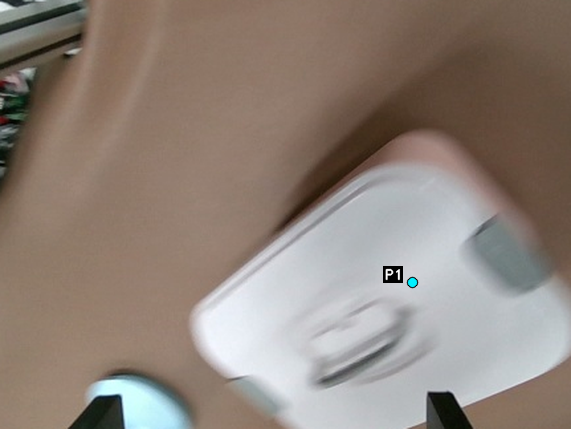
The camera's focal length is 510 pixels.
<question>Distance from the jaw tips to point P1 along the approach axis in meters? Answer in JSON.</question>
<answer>{"answer_m": 0.254}</answer>
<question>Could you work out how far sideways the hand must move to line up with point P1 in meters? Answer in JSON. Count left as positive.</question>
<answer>{"left_m": -0.098}</answer>
